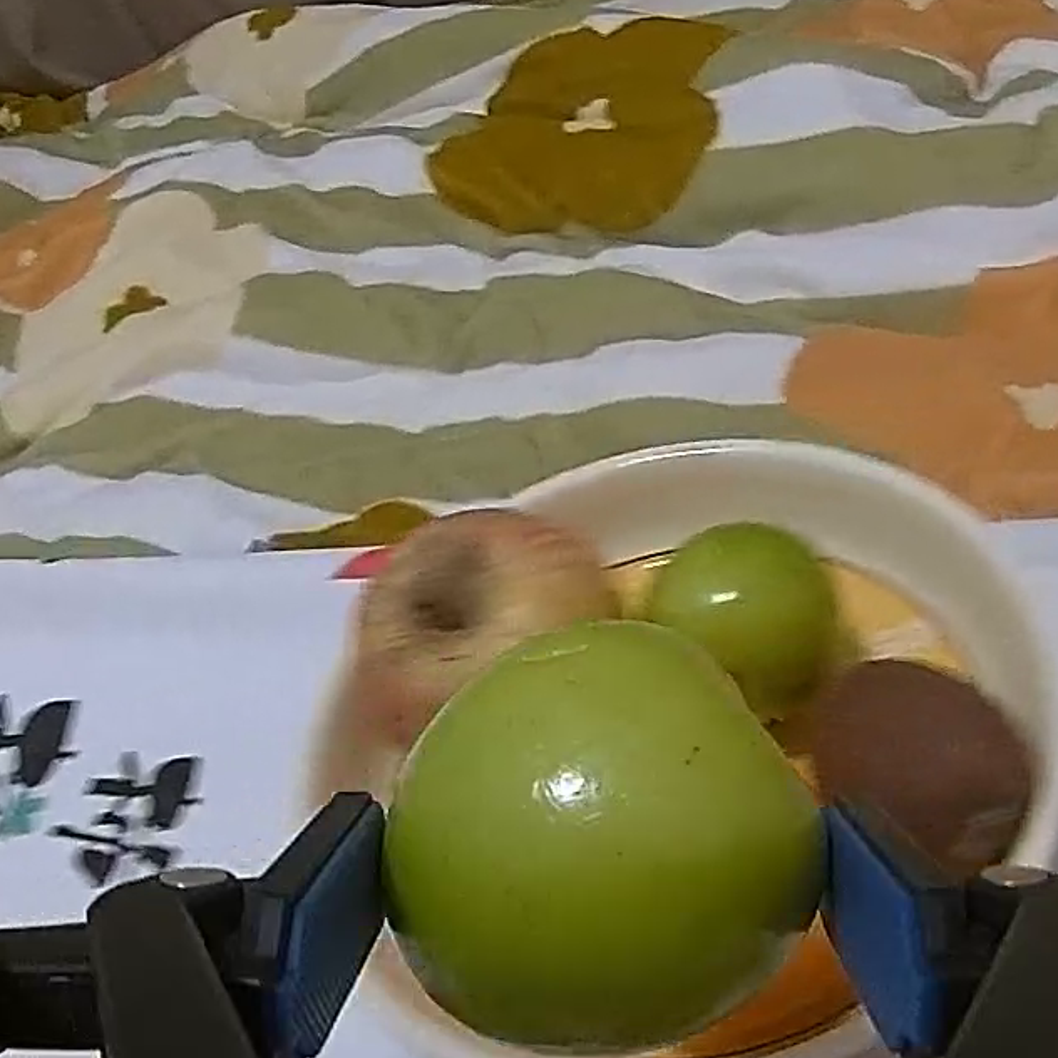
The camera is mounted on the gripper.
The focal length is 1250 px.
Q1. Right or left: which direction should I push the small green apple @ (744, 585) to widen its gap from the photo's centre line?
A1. Right.

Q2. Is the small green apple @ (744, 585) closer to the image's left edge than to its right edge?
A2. No.

